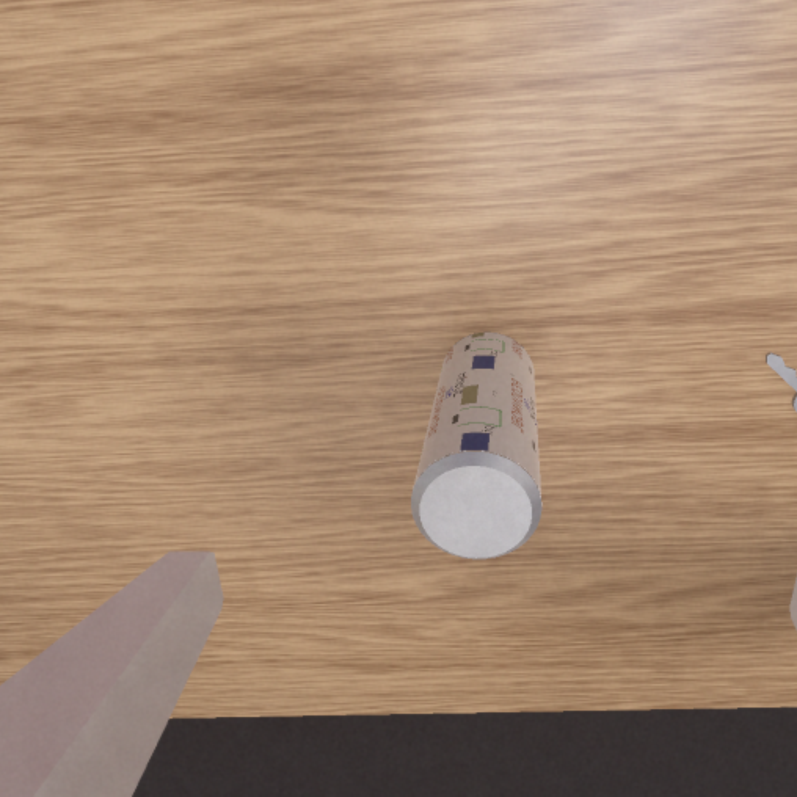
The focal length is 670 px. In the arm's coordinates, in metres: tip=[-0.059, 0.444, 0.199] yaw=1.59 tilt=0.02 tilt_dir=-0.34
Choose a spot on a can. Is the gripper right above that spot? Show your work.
Can: at (480, 452)
Spot straight below the gripper: (511, 234)
Gap right in the image ≈ -0.010 m
Gap up in the image ≈ -0.054 m
Image right, in the arm's axes = (cos(yaw), sin(yaw)) = (cos(1.59), sin(1.59)) = (-0.019, 1.000)
Image up, in the arm's axes = (-sin(yaw), cos(yaw)) = (-1.000, -0.019)
Move = gap right · image right + gap up · image up = -0.010 · (-0.019, 1.000) + (-0.054) · (-1.000, -0.019) = (0.054, -0.009) m
Target = tip + move = (-0.059, 0.444) + (0.054, -0.009) = (-0.005, 0.435) m
Length of the move = √(0.054² + (-0.009)²) = 0.055 m
Lined up (within 0.02 m)? 0.055 ≥ 0.02, so no
